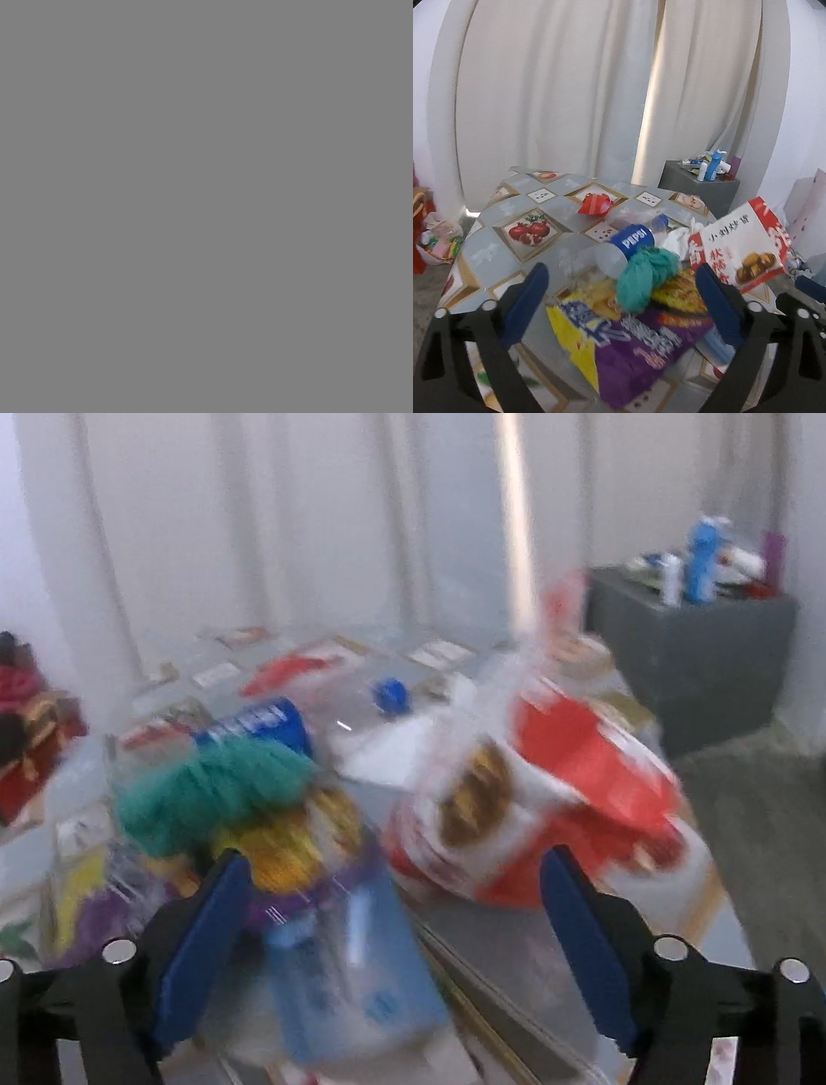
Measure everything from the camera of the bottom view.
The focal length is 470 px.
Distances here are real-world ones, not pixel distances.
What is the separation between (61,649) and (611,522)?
1.63 meters

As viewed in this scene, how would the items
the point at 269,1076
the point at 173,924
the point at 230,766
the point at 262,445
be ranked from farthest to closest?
the point at 262,445, the point at 230,766, the point at 269,1076, the point at 173,924

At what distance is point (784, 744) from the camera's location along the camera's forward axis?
1.06 m

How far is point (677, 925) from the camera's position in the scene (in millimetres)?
254

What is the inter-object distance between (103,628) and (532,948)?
1533mm

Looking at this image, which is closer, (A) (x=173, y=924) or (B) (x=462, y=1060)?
(A) (x=173, y=924)

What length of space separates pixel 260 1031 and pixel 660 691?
3.353 feet

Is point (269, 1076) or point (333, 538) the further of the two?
point (333, 538)

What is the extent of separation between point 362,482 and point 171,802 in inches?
45.68

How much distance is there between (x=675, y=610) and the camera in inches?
33.69

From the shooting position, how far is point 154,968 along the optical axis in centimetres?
6.9

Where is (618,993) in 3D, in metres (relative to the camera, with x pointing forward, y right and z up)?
(0.070, 0.037, -0.043)

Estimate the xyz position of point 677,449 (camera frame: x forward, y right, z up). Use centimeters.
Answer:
(95.5, 73.9, 82.5)

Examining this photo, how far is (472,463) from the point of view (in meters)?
1.00

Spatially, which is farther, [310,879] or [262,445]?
[262,445]

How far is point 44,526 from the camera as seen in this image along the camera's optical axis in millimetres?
970

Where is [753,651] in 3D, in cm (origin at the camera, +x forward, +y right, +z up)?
(95.5, 87.6, 24.8)

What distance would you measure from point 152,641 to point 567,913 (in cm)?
157.1

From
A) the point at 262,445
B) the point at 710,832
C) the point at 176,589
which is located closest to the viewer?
the point at 710,832

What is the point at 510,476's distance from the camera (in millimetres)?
1001

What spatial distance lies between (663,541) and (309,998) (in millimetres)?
1378

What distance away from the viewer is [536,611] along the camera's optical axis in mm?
1183

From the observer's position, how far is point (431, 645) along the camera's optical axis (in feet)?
2.12
